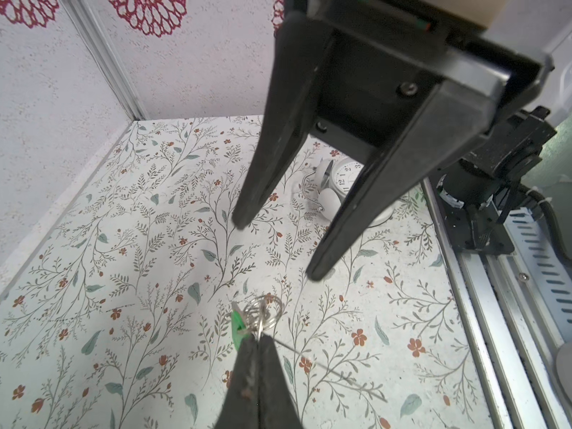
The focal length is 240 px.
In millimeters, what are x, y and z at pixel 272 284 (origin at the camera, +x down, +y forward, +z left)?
(97, 359, 23)

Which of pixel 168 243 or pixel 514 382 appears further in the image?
pixel 168 243

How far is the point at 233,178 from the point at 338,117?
382 mm

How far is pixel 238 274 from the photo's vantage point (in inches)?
14.56

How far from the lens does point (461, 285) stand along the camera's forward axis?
348 millimetres

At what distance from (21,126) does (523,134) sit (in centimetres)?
79.5

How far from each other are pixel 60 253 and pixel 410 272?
0.601 m

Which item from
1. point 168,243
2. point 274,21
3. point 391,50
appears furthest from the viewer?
point 274,21

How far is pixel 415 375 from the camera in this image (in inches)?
11.52

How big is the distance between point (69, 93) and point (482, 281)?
85.4 centimetres

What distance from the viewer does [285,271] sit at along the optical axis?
1.211 ft

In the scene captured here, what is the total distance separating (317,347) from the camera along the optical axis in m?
0.310

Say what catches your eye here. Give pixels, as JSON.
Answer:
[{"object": "green tag", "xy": [238, 323]}]

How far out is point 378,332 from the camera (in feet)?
1.045

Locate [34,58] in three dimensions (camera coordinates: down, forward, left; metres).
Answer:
(-0.303, 0.430, 0.518)

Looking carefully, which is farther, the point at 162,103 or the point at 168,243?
the point at 162,103

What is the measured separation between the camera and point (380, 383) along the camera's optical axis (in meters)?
0.289

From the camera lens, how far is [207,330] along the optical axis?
1.061ft
